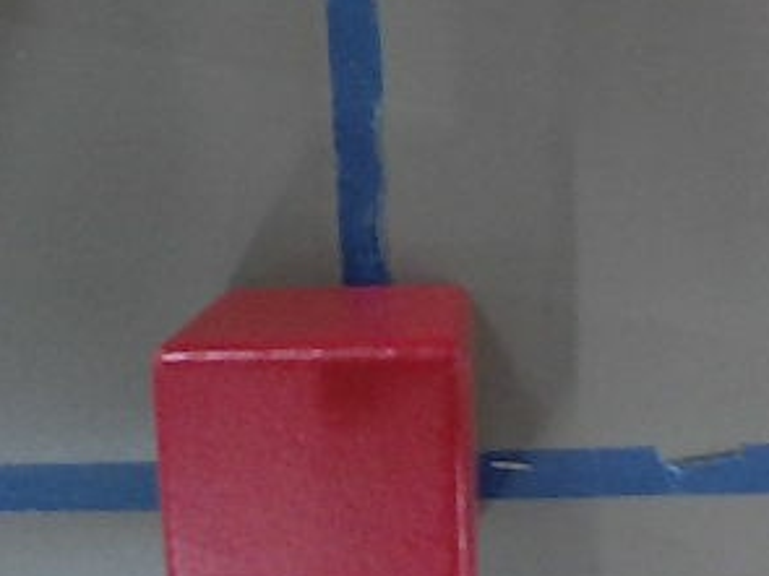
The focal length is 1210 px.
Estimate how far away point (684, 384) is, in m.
0.232
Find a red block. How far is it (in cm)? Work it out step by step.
Location: (316, 436)
Opposite edges: (160, 465), (473, 465)
Size in pixels = 473 - 160 = 313 px
Real size ≈ 4.9 cm
Distance from the camera = focal length · real size / size in pixels = 1210 · 4.9 / 313 = 18.9 cm
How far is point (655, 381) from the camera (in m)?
0.232
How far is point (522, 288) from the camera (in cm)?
23.1
